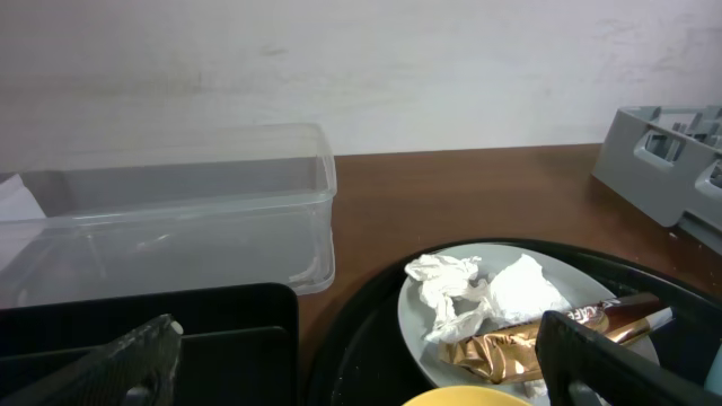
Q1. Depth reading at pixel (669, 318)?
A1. roughly 10.3 inches

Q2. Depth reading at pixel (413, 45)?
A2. roughly 21.9 inches

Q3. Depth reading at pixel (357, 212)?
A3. roughly 18.4 inches

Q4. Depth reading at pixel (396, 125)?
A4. roughly 24.2 inches

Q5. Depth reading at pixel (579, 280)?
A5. roughly 12.9 inches

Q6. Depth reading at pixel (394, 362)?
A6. roughly 10.9 inches

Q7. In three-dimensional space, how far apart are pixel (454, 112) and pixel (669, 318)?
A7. roughly 16.9 inches

